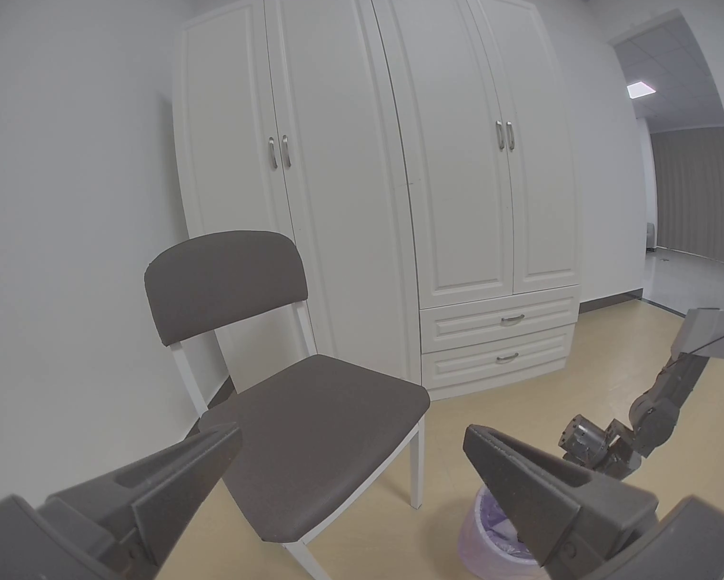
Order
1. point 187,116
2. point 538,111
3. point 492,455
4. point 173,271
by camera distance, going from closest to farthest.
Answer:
point 492,455
point 173,271
point 187,116
point 538,111

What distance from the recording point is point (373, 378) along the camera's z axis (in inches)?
20.76

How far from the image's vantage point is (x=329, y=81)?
68.6 centimetres

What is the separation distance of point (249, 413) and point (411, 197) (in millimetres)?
780

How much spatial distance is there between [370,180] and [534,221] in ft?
2.139

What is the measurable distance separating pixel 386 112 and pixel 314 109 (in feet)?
0.777

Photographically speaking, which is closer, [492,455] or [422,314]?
[492,455]

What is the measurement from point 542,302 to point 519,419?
0.489 m

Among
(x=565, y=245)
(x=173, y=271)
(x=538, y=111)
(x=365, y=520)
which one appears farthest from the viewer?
(x=565, y=245)

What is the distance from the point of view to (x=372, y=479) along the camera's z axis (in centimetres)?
35.6

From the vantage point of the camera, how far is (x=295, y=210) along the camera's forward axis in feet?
2.586

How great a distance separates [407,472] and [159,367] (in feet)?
3.245

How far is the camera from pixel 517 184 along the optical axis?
0.807 meters

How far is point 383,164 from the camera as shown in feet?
2.527

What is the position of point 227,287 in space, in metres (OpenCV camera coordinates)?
(-0.298, -0.008, 0.504)

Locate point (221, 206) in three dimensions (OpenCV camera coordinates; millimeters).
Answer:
(-485, -298, 762)

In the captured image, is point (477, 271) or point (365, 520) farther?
point (477, 271)

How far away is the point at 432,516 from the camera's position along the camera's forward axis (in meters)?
0.516

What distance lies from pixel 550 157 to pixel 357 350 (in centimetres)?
109.5

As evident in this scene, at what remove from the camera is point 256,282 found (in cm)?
55.7

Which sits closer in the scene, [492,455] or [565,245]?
[492,455]

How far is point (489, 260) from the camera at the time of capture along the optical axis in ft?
2.858

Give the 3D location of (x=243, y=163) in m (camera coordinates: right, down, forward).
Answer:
(-0.395, -0.435, 0.733)
